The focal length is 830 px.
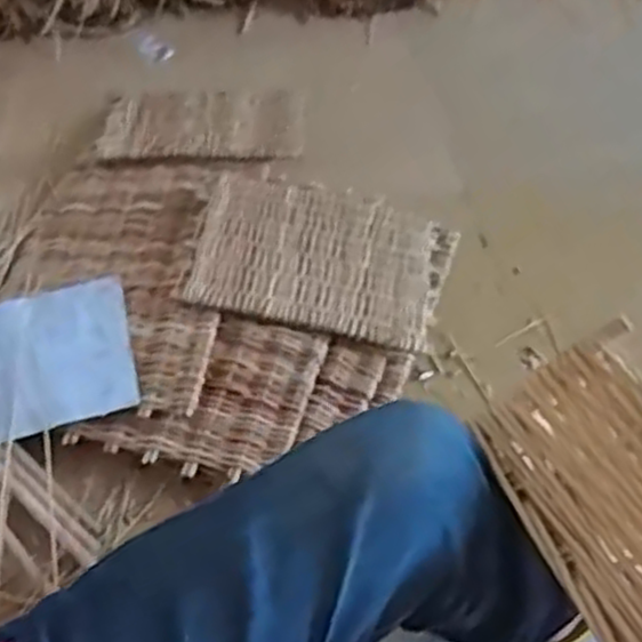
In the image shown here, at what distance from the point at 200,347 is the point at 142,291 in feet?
0.453

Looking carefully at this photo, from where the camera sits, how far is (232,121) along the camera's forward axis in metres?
1.353

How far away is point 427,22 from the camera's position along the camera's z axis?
1.669 metres

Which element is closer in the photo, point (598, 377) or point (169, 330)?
point (598, 377)

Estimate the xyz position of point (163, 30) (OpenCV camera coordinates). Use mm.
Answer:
(-302, -559, 1571)

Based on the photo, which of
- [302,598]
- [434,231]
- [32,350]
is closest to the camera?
[302,598]

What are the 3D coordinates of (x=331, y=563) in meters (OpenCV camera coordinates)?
(0.006, 0.143, 0.489)

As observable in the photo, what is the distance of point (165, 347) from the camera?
1048mm

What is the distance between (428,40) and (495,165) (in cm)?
29.3

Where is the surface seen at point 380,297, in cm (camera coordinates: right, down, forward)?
(7.9, -3.1, 112.8)

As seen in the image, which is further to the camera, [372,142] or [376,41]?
[376,41]

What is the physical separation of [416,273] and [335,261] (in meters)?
0.113

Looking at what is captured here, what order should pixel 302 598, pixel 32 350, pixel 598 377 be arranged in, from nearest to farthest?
pixel 302 598 < pixel 598 377 < pixel 32 350

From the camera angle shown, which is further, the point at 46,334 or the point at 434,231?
the point at 434,231

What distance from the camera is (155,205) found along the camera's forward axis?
48.12 inches

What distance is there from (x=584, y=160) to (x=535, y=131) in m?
0.091

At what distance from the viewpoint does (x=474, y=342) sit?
1.159 metres

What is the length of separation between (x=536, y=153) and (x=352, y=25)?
18.58 inches

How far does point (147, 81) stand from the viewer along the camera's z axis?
1.457m

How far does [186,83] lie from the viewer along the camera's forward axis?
1.436 metres

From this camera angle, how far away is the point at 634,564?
524 millimetres

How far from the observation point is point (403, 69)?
1454 millimetres

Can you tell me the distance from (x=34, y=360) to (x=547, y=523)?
2.325 ft
